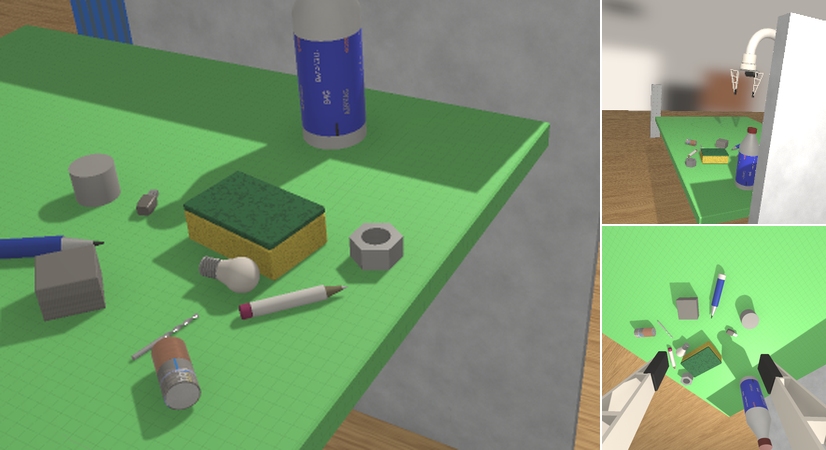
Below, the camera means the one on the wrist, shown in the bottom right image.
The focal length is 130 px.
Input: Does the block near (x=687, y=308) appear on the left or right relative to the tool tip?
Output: left
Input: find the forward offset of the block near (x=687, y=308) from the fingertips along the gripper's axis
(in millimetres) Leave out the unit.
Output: 226
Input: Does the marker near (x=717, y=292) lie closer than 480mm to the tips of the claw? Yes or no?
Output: yes
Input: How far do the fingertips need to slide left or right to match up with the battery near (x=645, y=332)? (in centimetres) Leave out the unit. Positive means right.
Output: -19.2
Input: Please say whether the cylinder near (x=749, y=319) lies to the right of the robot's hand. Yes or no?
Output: yes
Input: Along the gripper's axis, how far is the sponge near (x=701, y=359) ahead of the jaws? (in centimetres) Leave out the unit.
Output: 22.2
